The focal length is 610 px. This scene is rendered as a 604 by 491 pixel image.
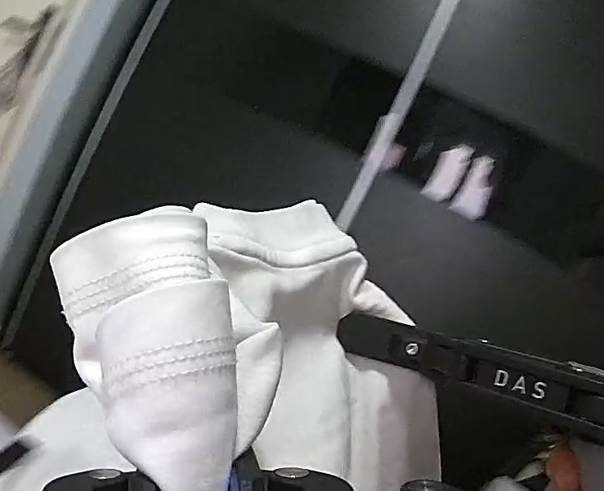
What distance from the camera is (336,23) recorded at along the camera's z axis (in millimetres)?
1573

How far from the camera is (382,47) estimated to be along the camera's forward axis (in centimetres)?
153.4

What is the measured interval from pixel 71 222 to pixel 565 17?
1.553m

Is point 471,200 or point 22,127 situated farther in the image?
point 22,127

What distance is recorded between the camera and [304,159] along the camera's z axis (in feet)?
5.181

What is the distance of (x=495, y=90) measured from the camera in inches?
56.99

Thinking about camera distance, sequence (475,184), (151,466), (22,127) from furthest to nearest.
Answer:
(22,127), (475,184), (151,466)

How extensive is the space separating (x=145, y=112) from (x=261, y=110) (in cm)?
36.6

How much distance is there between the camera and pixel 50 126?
1.725 metres

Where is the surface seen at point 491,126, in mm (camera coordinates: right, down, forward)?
(478, -299, 1446)

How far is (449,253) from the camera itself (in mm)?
1461

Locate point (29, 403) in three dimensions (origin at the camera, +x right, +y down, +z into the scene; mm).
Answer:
(-830, 477, 1673)

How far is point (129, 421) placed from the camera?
12.1 cm

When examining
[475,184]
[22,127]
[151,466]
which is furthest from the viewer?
[22,127]

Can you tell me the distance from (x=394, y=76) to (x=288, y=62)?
0.291m

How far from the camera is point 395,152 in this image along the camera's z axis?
1513 millimetres

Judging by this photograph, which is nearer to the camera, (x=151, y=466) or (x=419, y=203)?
(x=151, y=466)

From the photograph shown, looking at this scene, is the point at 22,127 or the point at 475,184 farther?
the point at 22,127

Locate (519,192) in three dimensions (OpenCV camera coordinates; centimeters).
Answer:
(53.6, -13.5, 141.9)

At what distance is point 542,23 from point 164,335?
1.572 m

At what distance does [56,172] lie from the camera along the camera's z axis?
5.852 ft

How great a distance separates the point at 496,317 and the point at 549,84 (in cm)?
59.5

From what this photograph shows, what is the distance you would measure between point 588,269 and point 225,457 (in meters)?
1.434
